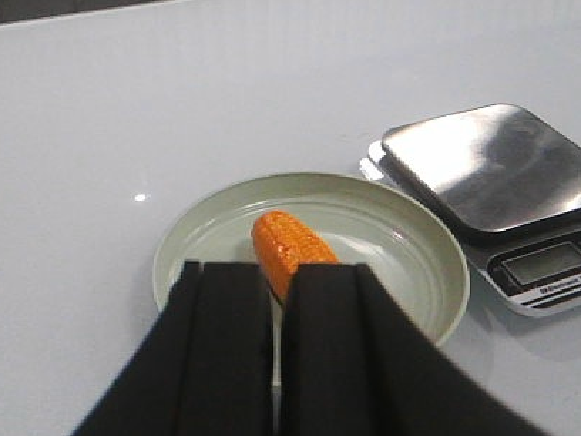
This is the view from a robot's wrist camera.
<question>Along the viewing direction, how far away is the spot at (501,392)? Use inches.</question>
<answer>16.1</answer>
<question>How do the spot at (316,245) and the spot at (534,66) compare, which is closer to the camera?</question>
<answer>spot at (316,245)</answer>
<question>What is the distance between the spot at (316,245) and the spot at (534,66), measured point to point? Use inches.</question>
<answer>16.7</answer>
